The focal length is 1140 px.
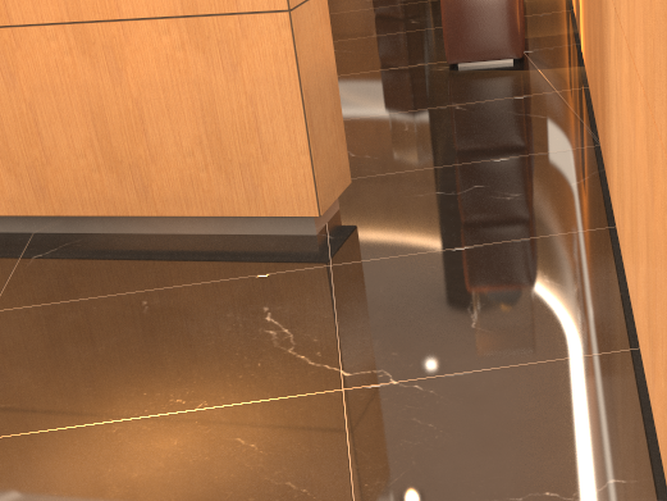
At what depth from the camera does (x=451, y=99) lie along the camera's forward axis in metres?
6.43

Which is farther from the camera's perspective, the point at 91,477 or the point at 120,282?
the point at 120,282

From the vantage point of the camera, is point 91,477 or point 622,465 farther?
point 91,477

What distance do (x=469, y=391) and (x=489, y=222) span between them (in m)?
1.37

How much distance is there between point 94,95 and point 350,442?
2.21 m

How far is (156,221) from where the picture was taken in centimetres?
502

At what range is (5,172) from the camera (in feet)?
16.8

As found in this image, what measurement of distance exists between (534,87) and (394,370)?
3242 millimetres

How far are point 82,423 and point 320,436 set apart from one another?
0.79 m

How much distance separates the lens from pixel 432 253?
4.45 meters

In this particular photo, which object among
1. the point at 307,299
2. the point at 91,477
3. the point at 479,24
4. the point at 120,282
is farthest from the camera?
the point at 479,24

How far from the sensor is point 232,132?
15.3ft

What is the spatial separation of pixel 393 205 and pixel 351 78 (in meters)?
2.31

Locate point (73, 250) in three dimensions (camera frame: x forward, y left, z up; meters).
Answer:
(4.99, 1.12, 0.00)

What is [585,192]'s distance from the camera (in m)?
4.83

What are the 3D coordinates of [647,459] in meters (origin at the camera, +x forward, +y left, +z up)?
(2.97, -0.84, -0.56)

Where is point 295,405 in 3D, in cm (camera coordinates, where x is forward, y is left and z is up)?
(349, 12, -48)

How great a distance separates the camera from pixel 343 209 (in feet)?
16.5

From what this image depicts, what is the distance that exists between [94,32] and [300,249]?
1.19 metres

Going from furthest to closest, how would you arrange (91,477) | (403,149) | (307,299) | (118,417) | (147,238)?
(403,149) > (147,238) > (307,299) > (118,417) > (91,477)

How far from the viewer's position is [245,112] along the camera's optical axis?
4.60 m

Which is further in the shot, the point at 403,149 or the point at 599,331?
the point at 403,149

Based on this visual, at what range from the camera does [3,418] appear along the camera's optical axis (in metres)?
3.67
